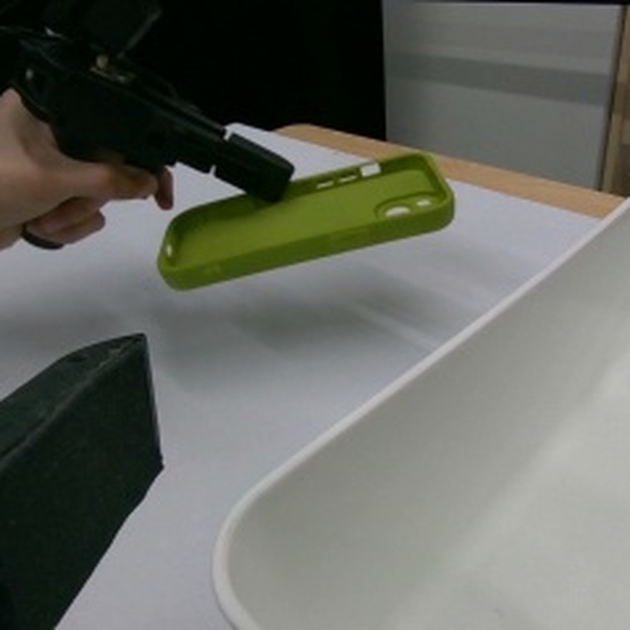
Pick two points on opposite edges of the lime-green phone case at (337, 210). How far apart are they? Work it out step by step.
Physical size: about 15.3 cm
Endpoints: (158, 254), (446, 185)
Apparent size = sqrt((446 - 158)^2 + (254 - 185)^2) = 296 px
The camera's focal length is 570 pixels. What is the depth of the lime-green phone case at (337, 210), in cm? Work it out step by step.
Depth = focal length * physical size / apparent size = 570 * 15.3 / 296 = 29.5 cm
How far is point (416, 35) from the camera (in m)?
1.658
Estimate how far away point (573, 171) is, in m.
1.548
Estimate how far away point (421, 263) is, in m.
0.392
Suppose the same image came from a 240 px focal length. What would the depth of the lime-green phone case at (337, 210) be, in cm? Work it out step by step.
Depth = focal length * physical size / apparent size = 240 * 15.3 / 296 = 12.4 cm
